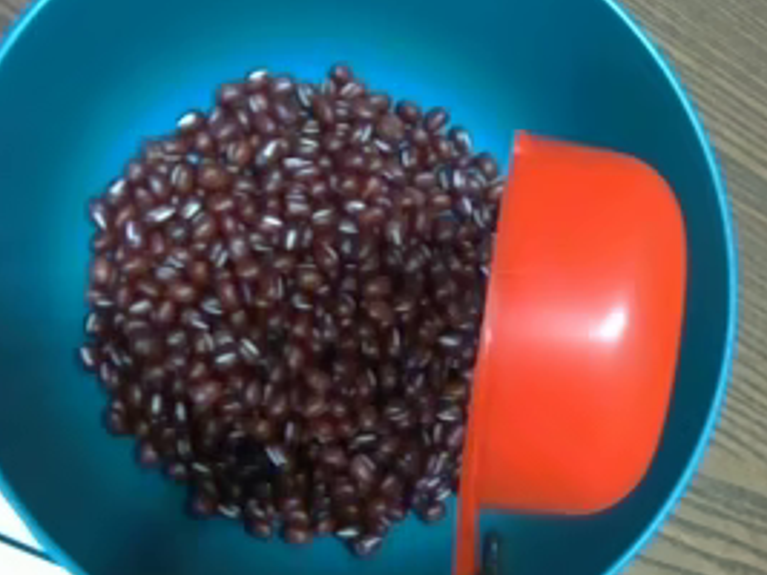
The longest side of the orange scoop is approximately 6 centimeters.
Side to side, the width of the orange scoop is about 3 centimeters.
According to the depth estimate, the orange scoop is 13 centimeters from the camera.
